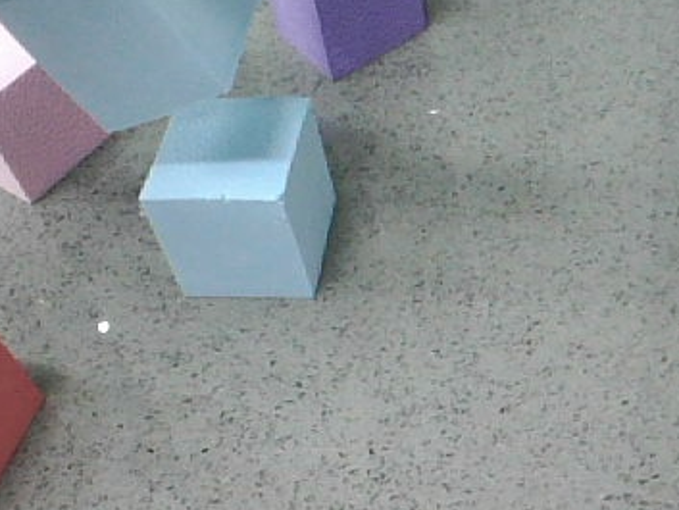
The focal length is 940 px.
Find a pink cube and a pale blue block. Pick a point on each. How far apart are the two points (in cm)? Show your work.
Pink cube: pixel (4, 120), depth ≈ 43.9 cm
Pale blue block: pixel (235, 199), depth ≈ 36.1 cm
Gap in the image plane ≈ 12.5 cm
Depth gap = 43.9 - 36.1 = 7.8 cm
Distance = √(gap in the image plane² + depth gap²) = √(12.5² + 7.8²) = 14.7 cm
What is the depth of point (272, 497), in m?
0.35
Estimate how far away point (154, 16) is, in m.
0.30
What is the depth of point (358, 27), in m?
0.48
